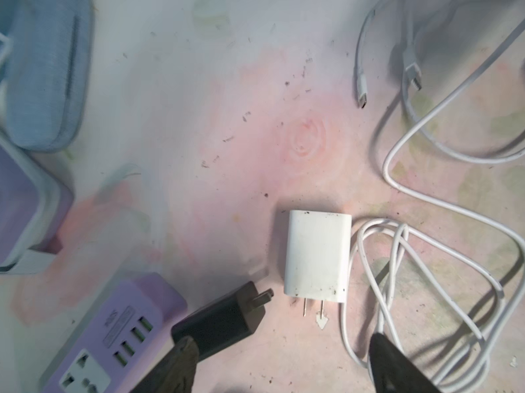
> remaining fingertip advance to the black plug at (219, 322)?
~3.7 cm
> What direction, left or right, puts the gripper in line with the black plug at (219, 322)?
left
> Need the left-right offset of the white charger at (317, 256) wrt the fingertips.
2.4 cm to the right
> Distance from the jaw tips to the white charger at (317, 256) along the approach axis?
~6.5 cm
